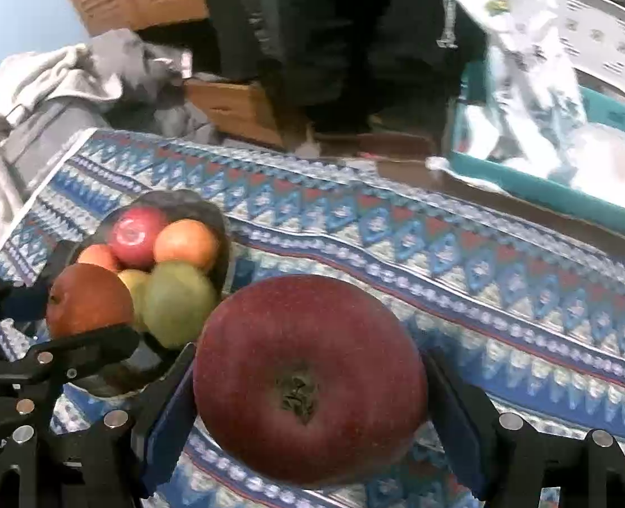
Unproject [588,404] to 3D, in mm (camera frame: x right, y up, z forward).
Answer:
(250, -134, 217)

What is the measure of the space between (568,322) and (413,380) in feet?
0.897

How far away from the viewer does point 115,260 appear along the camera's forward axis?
340mm

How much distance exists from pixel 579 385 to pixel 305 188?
34.7 centimetres

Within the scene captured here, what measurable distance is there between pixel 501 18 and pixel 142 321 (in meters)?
0.525

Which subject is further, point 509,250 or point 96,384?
point 509,250

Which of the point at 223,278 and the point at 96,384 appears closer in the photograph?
the point at 96,384

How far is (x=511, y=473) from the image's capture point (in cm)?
5.2

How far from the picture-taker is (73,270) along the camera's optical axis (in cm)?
13.8

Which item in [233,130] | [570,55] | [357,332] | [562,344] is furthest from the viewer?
[233,130]

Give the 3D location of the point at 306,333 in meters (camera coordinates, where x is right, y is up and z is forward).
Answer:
(-0.002, -0.019, 0.082)

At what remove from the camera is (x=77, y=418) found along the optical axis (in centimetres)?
27.0

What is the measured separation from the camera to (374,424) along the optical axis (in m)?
0.074

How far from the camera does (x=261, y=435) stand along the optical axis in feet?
0.245

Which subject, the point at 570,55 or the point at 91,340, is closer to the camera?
the point at 91,340

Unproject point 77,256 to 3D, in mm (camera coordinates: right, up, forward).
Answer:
(-289, -2, 355)

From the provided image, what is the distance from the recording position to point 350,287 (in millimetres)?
98

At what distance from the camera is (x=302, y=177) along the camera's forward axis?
38.2 cm

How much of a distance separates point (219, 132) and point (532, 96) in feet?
2.878

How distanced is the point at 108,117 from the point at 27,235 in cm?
40.9

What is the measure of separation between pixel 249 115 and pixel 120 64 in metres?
0.374

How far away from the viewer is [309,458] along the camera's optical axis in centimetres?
7.3

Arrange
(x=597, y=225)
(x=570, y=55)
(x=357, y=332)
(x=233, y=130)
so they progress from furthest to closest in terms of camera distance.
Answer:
(x=233, y=130), (x=570, y=55), (x=597, y=225), (x=357, y=332)
